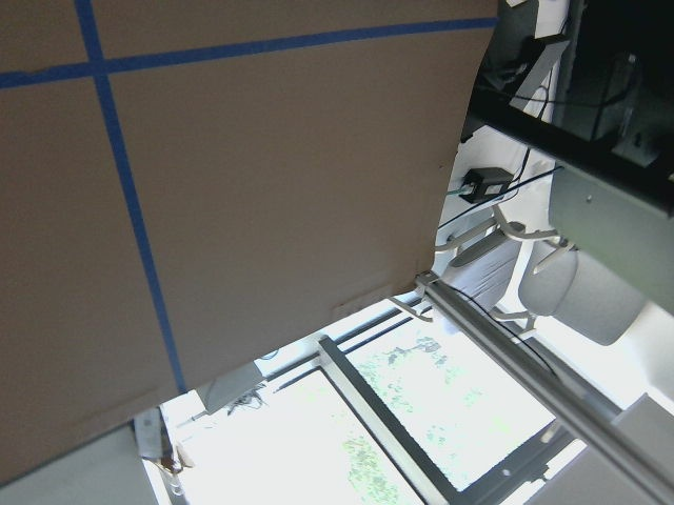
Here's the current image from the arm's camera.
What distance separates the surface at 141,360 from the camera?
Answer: about 0.519 m
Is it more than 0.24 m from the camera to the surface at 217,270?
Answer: yes
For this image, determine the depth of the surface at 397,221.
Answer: about 0.636 m
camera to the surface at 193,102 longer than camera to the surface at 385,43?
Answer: no
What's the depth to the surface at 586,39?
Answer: about 0.585 m
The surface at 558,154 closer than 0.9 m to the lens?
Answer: yes
